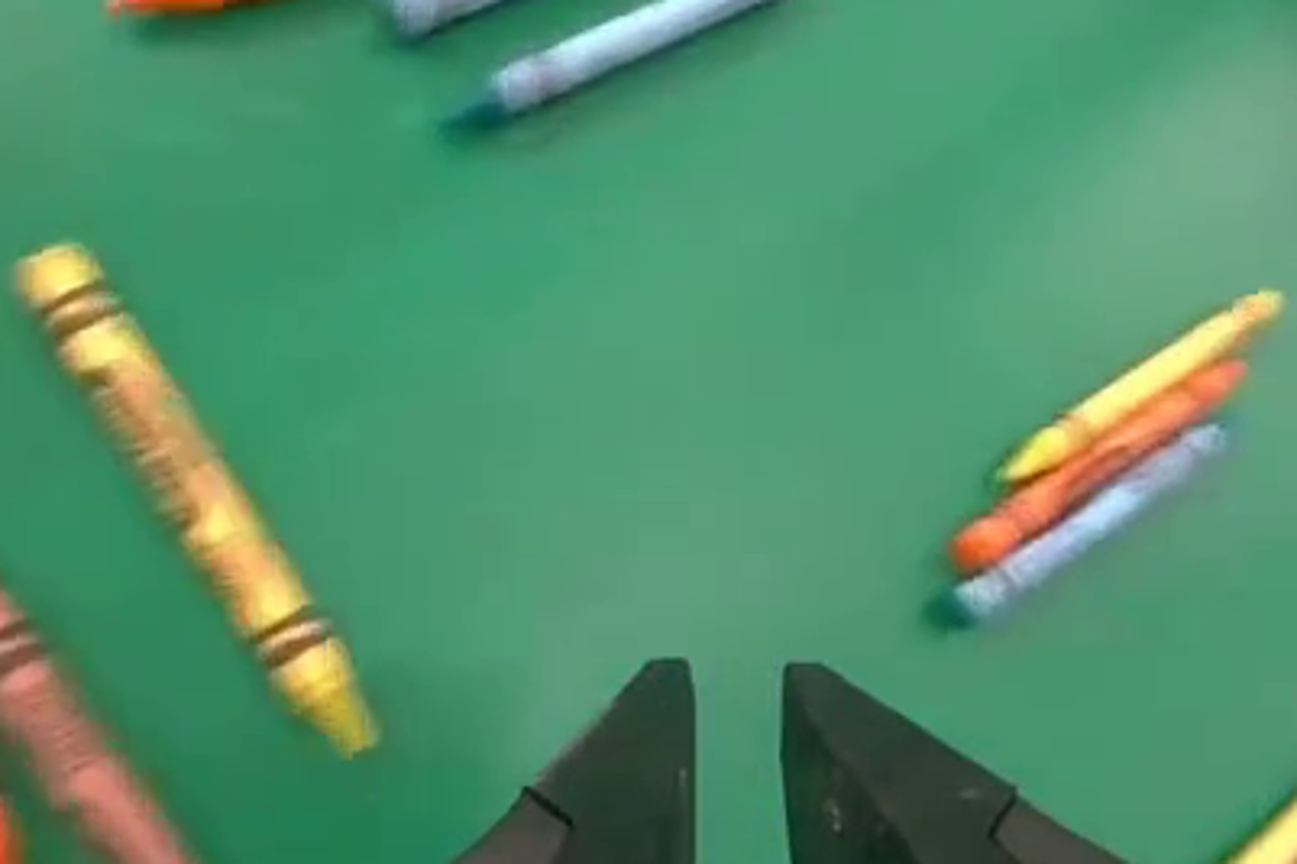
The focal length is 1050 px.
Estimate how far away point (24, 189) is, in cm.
16.9
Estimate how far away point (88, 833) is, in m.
0.152
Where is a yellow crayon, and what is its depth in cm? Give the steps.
Pixel: (101, 347)
Edges: (41, 253), (360, 748)
Span in pixels = sqrt((360 - 41)^2 + (748 - 253)^2) = 589 px
Physical span: about 9.3 cm
Depth = focal length * physical span / span in pixels = 1050 * 9.3 / 589 = 16.6 cm
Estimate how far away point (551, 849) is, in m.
0.066
